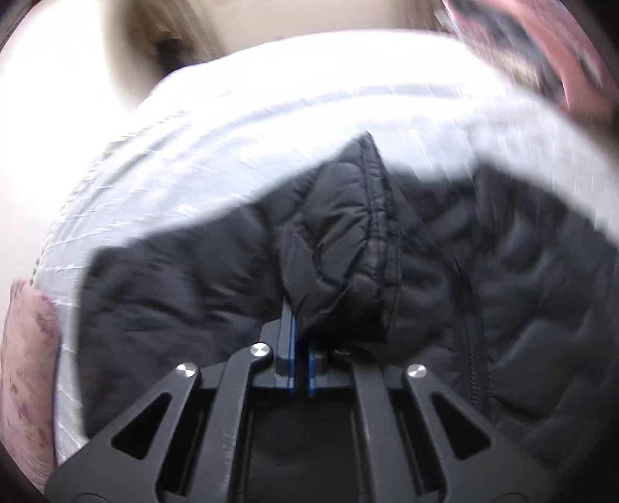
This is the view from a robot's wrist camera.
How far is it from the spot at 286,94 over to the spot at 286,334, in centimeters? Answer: 43.5
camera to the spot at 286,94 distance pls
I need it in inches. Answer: 15.2
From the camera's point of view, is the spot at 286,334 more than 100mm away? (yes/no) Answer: No
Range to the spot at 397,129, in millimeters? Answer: 262
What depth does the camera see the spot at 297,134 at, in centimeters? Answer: 29.8
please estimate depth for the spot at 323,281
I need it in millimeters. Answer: 87
